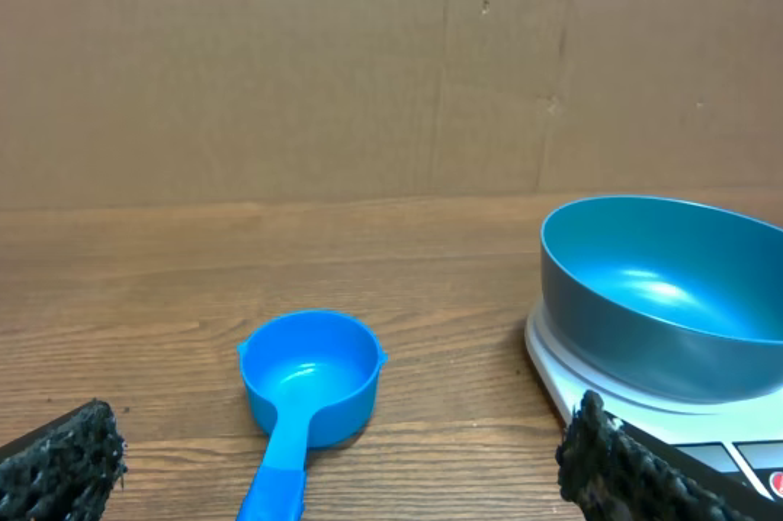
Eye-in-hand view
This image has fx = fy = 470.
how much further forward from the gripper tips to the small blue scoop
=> approx. 0.201 m
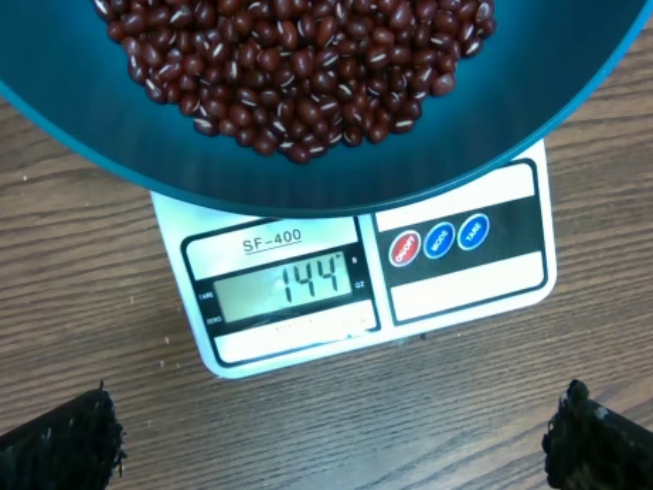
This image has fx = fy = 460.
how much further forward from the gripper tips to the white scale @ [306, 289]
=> approx. 0.089 m
